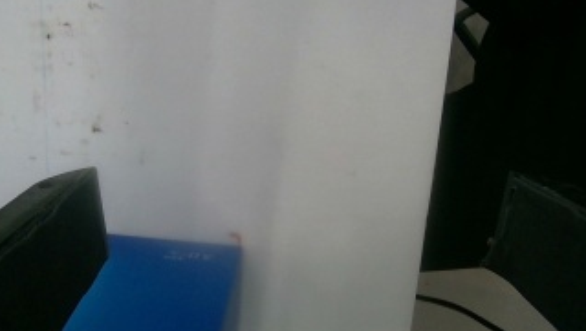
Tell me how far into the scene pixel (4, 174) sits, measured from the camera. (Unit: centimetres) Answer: 29.6
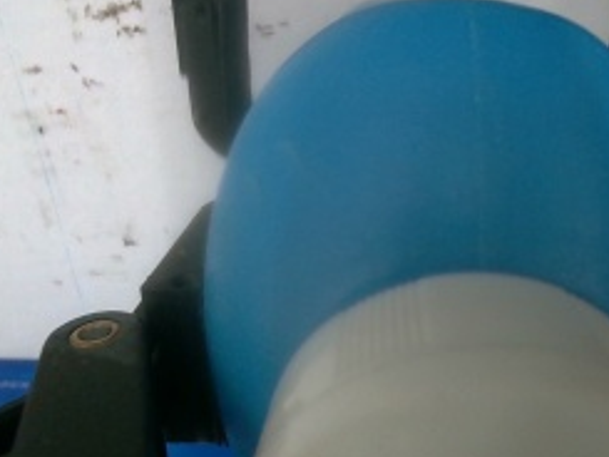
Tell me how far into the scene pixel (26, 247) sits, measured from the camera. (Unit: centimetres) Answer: 33.6
